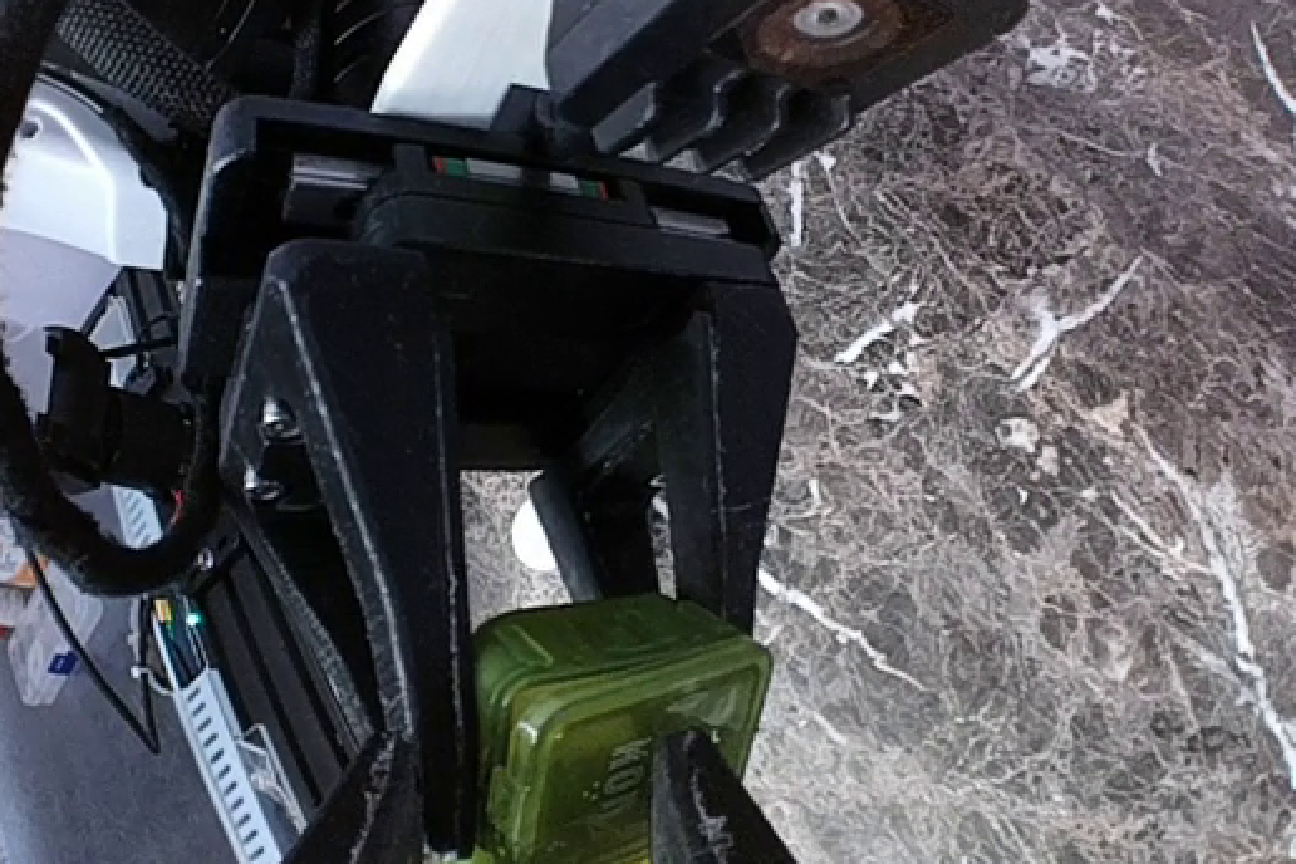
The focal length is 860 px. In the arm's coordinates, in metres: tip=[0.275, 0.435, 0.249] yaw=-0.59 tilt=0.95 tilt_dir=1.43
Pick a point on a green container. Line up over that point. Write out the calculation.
Green container: at (621, 719)
Going straight down, the gripper lands at: (536, 768)
Offset right in the picture ~ 0.009 m
Offset up in the picture ~ 0.006 m
Picture right, in the arm's axes = (cos(yaw), sin(yaw)) = (cos(-0.59), sin(-0.59)) = (0.831, -0.556)
Picture up, in the arm's axes = (-sin(yaw), cos(yaw)) = (0.556, 0.831)
Move = offset right * picture right + offset up * picture up = 0.009 * (0.831, -0.556) + 0.006 * (0.556, 0.831) = (0.011, 0.000) m
Target = tip + move = (0.275, 0.435) + (0.011, 0.000) = (0.286, 0.435) m
Length of the move = sqrt(0.011**2 + 0.000**2) = 0.011 m
Lined up already (within 0.02 m)? 0.011 < 0.02, so yes
